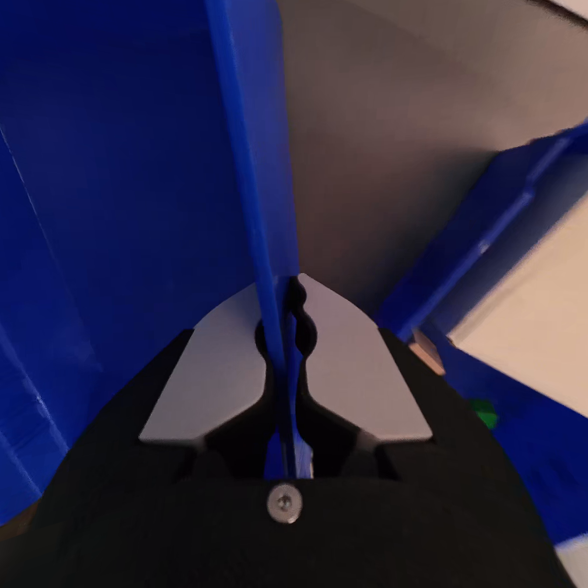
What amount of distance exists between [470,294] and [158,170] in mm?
187

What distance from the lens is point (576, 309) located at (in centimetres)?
14.7

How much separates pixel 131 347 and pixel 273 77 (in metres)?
0.203

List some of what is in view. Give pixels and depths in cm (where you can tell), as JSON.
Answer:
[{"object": "green cube", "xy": [485, 412]}, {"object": "empty blue bin", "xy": [89, 172], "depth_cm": 17.3}, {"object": "white mailer box", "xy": [548, 268], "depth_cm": 14.2}]

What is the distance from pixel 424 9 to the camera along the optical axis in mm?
192

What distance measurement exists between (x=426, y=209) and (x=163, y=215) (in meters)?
0.197

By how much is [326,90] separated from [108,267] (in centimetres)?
20.0

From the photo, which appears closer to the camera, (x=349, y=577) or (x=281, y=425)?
(x=349, y=577)

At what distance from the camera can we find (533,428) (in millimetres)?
286

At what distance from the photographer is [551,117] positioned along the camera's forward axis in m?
0.203

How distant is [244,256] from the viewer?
7.04 inches

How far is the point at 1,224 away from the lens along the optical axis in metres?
0.175

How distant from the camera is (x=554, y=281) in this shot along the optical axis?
144 millimetres

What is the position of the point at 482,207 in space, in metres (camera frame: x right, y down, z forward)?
(0.113, -0.052, 0.181)

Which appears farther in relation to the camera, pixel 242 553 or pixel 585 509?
pixel 585 509

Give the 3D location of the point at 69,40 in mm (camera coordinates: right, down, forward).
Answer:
(-110, -124, 144)

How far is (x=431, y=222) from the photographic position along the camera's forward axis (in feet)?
0.805

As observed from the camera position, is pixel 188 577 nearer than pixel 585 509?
Yes
